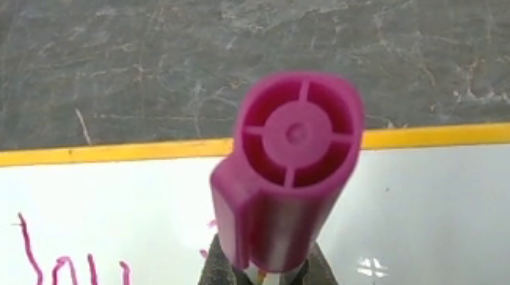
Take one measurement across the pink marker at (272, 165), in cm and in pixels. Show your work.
Real size ~ 1.2 cm
Edges: (235, 149), (339, 194)
Size in the image = sqrt((339 - 235)**2 + (194 - 149)**2) = 113 px
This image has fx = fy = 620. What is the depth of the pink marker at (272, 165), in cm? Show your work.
Distance = focal length * real size / size in the image = 620 * 1.2 / 113 = 6.6 cm
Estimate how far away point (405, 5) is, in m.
0.398
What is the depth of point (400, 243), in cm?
18.6
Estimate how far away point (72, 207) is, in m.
0.233
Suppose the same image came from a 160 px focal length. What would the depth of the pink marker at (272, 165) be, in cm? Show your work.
Distance = focal length * real size / size in the image = 160 * 1.2 / 113 = 1.7 cm
